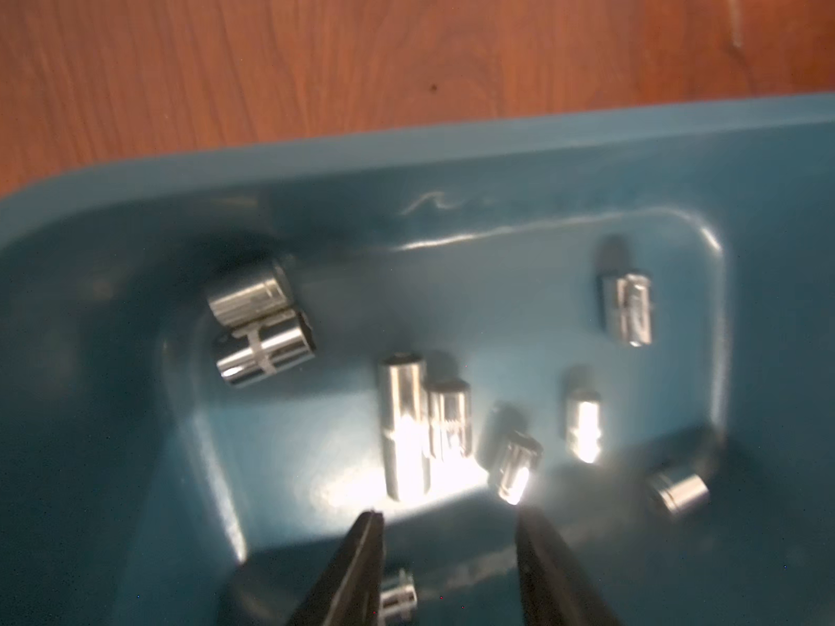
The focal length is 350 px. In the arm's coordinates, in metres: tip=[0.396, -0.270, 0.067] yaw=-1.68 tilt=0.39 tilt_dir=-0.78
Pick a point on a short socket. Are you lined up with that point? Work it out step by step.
Short socket: pixel (452, 392)
Going straight down, the gripper lands at: (431, 449)
Offset right in the picture ~ 0.009 m
Offset up in the picture ~ 0.020 m
Picture right, in the arm's axes = (cos(yaw), sin(yaw)) = (cos(-1.68), sin(-1.68)) = (-0.109, -0.994)
Picture up, in the arm's axes = (-sin(yaw), cos(yaw)) = (0.994, -0.109)
Move = offset right * picture right + offset up * picture up = 0.009 * (-0.109, -0.994) + 0.020 * (0.994, -0.109) = (0.019, -0.011) m
Target = tip + move = (0.396, -0.270) + (0.019, -0.011) = (0.415, -0.281) m
Distance to move = sqrt(0.019**2 + (-0.011)**2) = 0.022 m
Lined up (within 0.02 m)? 0.022 >= 0.02, so no
